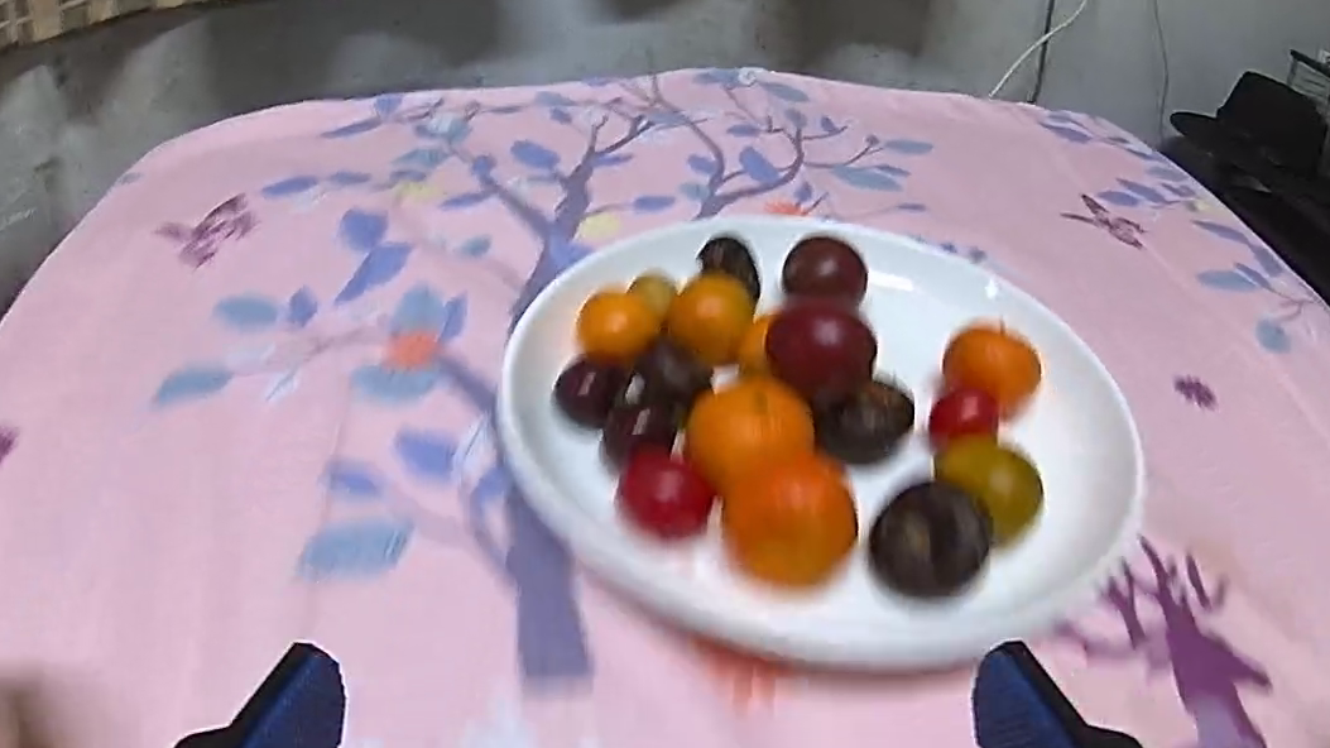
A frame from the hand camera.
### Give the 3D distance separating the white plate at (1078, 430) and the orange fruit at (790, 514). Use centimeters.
15.5cm

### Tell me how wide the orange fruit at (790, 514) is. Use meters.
0.041m

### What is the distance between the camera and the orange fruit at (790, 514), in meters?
0.225m

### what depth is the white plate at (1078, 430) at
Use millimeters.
292mm

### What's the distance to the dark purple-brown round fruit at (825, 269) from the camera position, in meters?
0.341m

